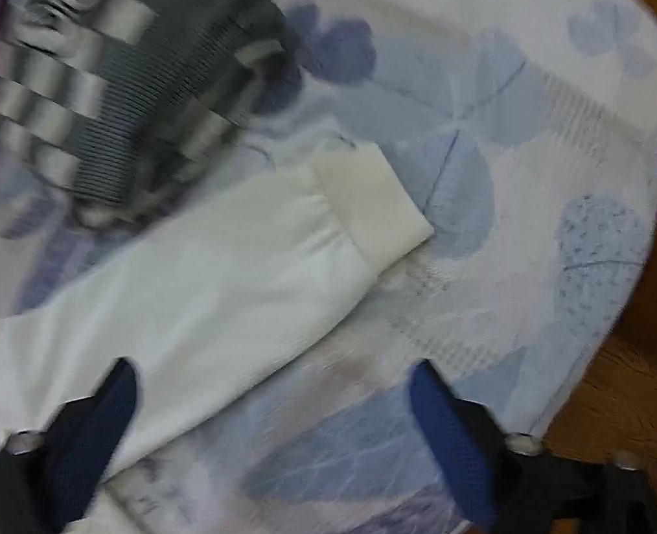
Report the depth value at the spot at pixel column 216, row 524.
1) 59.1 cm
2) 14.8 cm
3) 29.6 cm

3)

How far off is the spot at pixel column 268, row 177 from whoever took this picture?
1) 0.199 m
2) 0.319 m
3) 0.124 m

2)

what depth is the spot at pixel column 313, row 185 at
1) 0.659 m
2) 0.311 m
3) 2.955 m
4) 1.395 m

2)

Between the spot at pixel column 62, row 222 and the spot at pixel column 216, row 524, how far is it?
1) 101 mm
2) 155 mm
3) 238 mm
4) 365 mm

4)

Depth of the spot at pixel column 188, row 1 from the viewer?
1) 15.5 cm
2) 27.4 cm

2)

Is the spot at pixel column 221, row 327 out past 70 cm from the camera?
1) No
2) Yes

1)

